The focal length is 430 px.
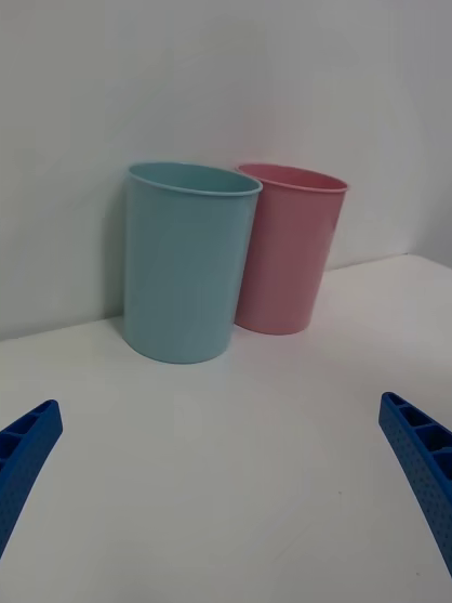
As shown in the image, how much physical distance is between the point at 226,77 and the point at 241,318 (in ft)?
1.123

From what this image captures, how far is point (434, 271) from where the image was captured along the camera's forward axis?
1.014 metres

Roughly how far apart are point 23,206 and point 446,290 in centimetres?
83.1

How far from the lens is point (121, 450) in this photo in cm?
41.2

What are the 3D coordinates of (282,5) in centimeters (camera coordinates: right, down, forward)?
(7.9, -40.9, 57.2)

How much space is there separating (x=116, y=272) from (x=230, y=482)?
336 mm

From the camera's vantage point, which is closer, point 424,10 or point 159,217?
point 159,217

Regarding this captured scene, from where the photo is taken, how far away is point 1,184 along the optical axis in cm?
46.7

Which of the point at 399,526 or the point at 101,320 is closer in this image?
the point at 399,526

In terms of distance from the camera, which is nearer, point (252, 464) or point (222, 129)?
point (252, 464)

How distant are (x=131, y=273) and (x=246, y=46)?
348 mm

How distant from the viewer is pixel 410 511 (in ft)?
1.286

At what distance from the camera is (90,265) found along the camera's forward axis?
1.890ft

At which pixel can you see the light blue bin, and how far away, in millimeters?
(186,260), 486 millimeters

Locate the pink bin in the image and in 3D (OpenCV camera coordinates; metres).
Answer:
(286, 248), at (0.082, -0.073, 0.583)

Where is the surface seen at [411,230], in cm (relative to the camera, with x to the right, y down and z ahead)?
(46.5, -17.9, 105.8)

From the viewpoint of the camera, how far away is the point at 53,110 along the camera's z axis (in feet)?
1.522

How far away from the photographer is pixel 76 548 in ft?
1.058

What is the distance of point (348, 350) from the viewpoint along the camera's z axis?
639 mm
